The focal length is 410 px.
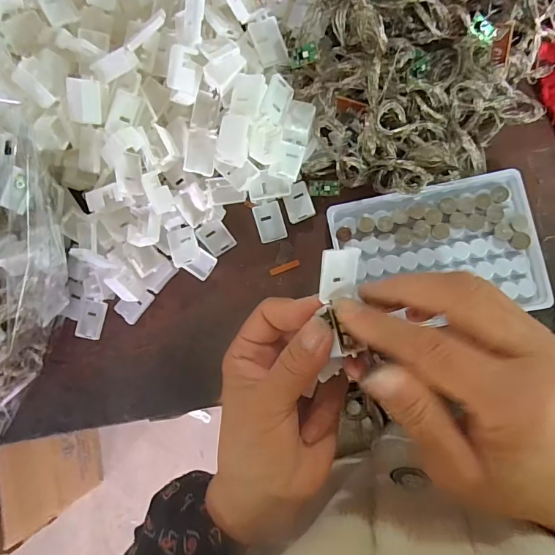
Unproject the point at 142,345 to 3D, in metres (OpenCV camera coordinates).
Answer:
(-0.100, 0.050, 0.305)

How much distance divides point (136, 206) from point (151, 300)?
71mm

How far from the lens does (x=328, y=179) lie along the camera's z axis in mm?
301

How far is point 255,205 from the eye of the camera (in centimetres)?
29.8

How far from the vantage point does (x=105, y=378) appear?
30.6 centimetres

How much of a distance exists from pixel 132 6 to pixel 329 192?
0.180 m

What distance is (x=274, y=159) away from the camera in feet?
0.876

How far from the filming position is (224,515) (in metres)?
0.230

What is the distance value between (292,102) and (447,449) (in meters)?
0.222

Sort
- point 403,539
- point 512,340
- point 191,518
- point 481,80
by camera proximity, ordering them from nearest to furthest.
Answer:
point 512,340 → point 403,539 → point 191,518 → point 481,80

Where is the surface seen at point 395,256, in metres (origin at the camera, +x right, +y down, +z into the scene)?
(0.081, -0.014, 0.284)

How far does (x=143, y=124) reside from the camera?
0.269 m

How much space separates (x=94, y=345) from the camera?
30.9 cm

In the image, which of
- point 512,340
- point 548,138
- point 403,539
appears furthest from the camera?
point 548,138

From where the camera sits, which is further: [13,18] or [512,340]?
[13,18]

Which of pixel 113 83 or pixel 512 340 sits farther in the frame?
pixel 113 83

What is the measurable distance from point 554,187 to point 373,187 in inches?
4.83

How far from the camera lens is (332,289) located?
205 millimetres

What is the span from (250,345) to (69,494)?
87.9 centimetres

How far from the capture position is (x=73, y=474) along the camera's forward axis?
0.890m

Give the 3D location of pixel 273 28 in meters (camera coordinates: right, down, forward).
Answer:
(-0.003, -0.161, 0.266)

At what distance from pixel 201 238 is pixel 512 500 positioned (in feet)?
0.754

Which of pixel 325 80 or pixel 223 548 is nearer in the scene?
pixel 223 548
